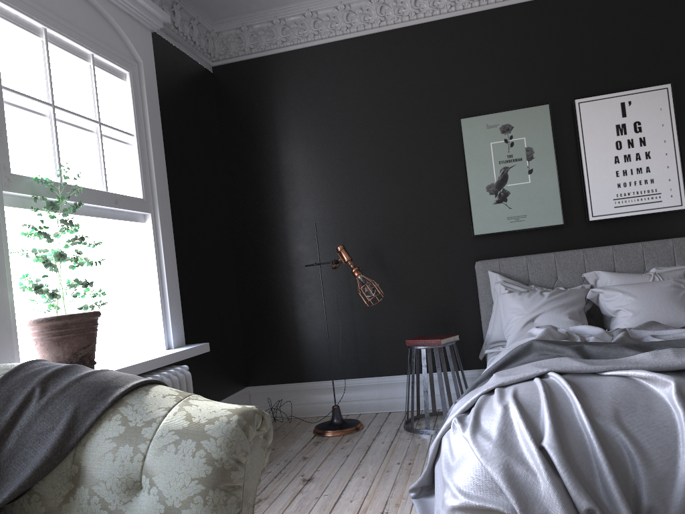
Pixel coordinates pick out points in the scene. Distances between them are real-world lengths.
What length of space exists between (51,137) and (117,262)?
128 cm

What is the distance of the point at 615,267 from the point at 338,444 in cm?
270

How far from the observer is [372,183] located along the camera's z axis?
5.56 m

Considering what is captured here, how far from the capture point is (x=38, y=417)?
1.64m

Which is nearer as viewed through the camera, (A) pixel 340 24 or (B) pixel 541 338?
(B) pixel 541 338

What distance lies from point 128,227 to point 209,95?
1.97 m

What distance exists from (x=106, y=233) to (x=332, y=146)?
2241mm

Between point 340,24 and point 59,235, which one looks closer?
point 59,235

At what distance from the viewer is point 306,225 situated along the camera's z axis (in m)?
5.70

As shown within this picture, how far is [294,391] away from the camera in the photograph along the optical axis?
5723mm

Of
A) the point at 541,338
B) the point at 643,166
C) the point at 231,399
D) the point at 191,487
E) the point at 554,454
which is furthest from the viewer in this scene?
the point at 231,399

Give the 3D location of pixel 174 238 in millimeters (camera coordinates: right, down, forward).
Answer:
(-1352, -244, 4787)

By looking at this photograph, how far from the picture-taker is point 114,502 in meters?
1.56

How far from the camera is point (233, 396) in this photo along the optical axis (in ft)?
18.0

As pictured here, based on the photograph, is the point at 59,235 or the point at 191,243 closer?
the point at 59,235

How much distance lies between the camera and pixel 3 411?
1.64 metres

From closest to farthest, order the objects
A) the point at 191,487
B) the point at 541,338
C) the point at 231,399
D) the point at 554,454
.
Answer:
the point at 191,487 < the point at 554,454 < the point at 541,338 < the point at 231,399

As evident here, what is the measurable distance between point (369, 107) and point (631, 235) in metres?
2.58

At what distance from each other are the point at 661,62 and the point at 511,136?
135 cm

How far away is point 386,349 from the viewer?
554cm

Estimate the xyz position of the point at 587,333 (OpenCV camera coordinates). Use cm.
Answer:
(164, 43, 397)

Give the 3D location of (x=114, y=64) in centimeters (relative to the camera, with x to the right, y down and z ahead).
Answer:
(-156, -139, 404)

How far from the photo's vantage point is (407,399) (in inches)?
196
